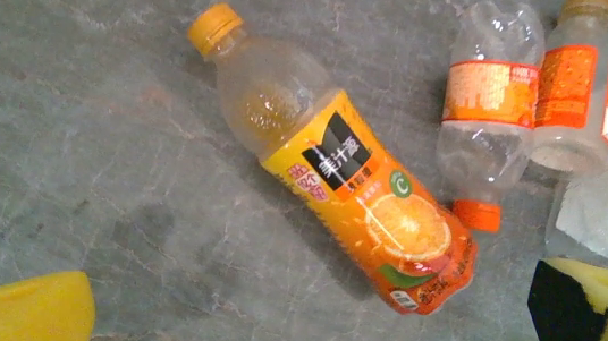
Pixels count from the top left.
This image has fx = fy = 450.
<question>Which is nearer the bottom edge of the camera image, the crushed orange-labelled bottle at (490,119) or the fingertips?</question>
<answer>the fingertips</answer>
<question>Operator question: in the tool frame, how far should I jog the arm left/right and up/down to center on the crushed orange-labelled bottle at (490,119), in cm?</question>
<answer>11.6 cm right, 5.3 cm down</answer>
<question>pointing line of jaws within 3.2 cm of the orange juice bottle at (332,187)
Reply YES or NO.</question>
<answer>NO</answer>
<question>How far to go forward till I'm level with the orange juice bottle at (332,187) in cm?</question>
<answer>12.6 cm</answer>
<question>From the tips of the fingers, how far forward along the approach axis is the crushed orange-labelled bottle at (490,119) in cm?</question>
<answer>19.0 cm</answer>
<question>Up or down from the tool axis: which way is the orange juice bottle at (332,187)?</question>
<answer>down</answer>
